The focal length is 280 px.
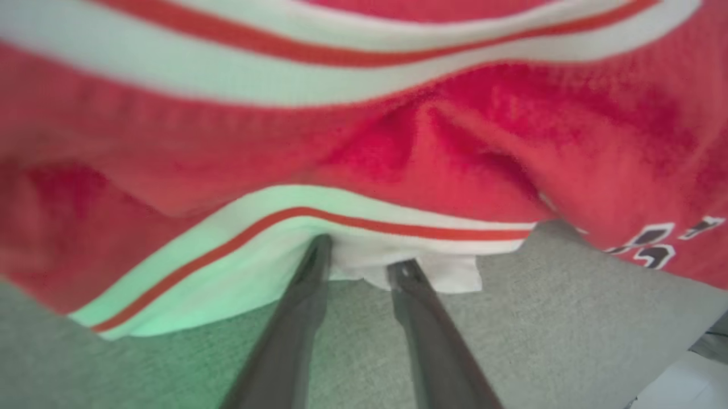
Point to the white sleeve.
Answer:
[456,274]

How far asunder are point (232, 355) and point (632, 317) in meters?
0.191

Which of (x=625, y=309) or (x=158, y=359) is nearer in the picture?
(x=158, y=359)

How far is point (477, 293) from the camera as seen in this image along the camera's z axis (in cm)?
10.6

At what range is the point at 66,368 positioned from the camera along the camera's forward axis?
0.073 meters

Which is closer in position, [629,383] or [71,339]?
[71,339]

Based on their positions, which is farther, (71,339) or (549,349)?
(549,349)

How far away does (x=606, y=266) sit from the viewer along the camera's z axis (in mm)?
126

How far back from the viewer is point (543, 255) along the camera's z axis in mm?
114

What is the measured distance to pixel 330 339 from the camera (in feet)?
0.303

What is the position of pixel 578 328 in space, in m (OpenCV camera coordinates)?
(0.101, 0.062, 0.127)

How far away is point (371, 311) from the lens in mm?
95

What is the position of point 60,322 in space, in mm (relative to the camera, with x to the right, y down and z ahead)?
(-84, 35, 71)

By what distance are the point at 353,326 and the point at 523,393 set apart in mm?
94

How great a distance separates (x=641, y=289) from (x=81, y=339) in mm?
234

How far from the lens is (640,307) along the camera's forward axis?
140 millimetres

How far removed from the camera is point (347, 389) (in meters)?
0.097
